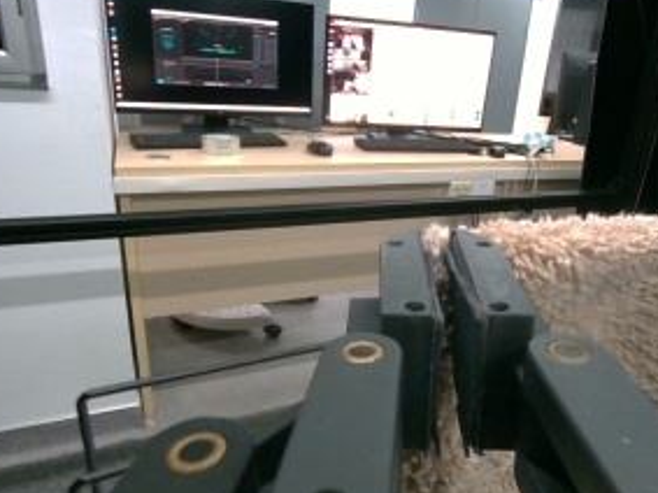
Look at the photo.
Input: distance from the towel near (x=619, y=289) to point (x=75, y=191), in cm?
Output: ~125.9 centimetres
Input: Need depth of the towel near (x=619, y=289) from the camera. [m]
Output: 0.115 metres from the camera.
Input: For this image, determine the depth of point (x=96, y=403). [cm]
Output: Maybe 141.0 centimetres.
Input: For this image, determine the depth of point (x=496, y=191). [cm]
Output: I'd estimate 160.2 centimetres.
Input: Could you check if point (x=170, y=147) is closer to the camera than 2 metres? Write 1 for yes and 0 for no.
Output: 1
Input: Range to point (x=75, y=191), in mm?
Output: It's about 1195 millimetres away.
